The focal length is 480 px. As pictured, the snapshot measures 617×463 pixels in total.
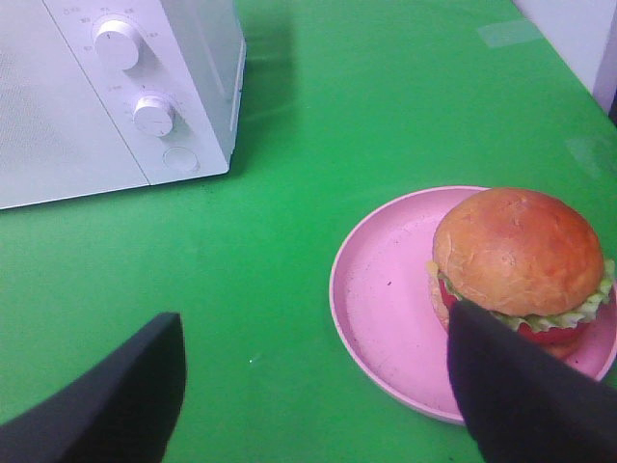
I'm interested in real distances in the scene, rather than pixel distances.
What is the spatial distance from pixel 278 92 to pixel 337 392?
0.42 meters

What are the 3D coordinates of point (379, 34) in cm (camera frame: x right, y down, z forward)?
(10.4, -26.7, 72.0)

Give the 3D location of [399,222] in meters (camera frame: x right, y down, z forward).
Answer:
(0.081, 0.008, 0.431)

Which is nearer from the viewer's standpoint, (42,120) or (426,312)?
(426,312)

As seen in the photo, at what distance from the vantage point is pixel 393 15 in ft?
2.48

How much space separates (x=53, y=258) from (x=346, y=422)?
33.6 centimetres

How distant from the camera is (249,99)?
0.65 m

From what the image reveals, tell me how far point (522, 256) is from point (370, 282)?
0.466ft

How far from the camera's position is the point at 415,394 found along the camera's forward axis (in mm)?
336

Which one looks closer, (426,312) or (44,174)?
(426,312)

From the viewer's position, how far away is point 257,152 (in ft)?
1.86

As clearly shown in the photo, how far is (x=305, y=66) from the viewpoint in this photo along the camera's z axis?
2.262 ft

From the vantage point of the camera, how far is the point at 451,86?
1.995 feet

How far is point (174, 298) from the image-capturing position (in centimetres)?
43.6

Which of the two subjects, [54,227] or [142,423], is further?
[54,227]

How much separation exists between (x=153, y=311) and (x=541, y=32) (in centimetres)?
69.8

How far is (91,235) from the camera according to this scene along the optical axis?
0.51 metres

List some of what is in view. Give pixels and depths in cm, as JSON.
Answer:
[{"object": "plate", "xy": [381, 298], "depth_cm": 39.1}, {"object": "burger", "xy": [516, 250], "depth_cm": 28.8}]
